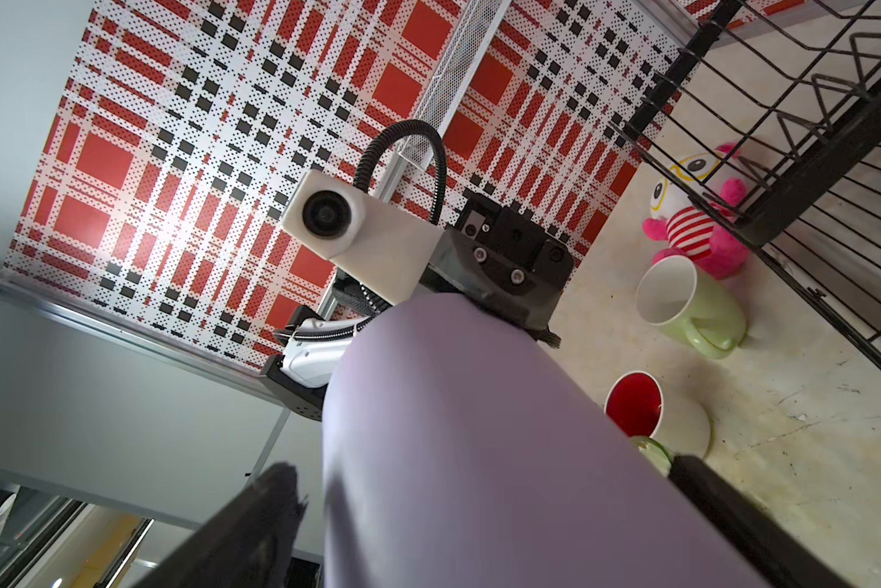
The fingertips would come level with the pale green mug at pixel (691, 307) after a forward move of 0.287 meters.
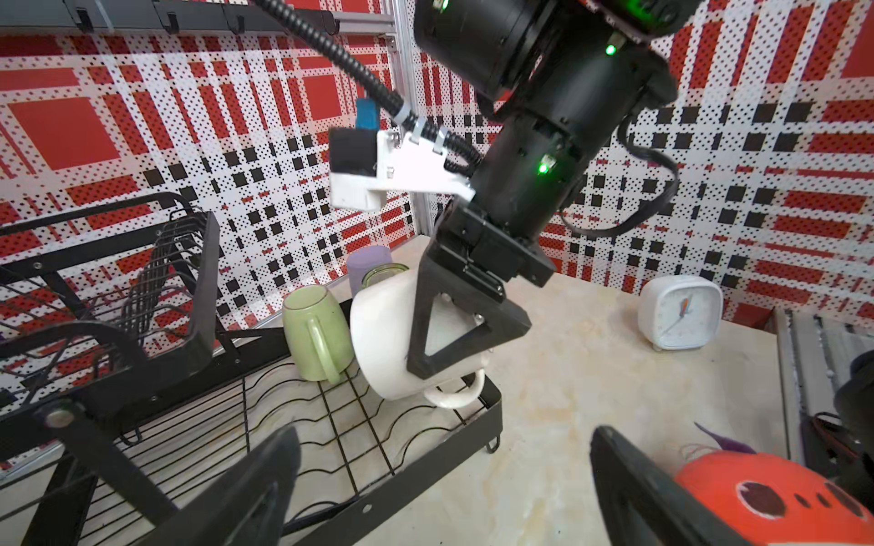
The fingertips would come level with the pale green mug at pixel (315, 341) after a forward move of 0.236 meters.
